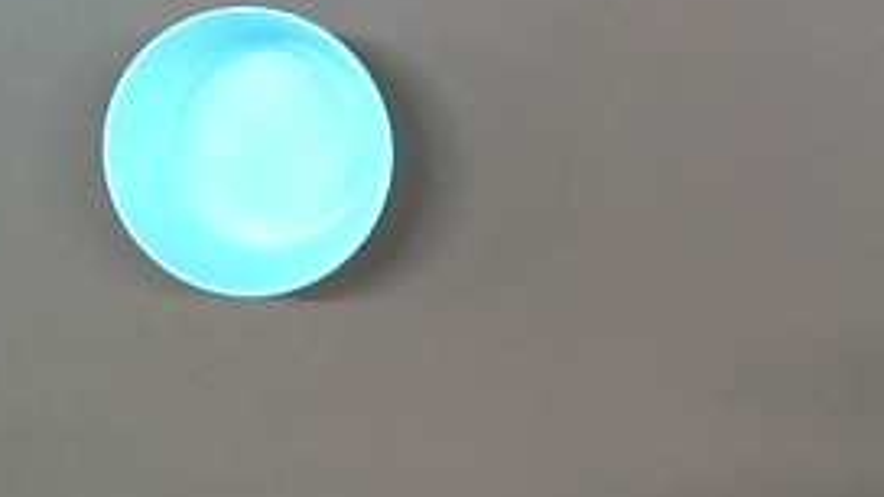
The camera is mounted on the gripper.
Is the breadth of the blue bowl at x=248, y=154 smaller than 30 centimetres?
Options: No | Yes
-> Yes
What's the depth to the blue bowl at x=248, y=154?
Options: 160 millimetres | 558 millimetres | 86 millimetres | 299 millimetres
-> 558 millimetres
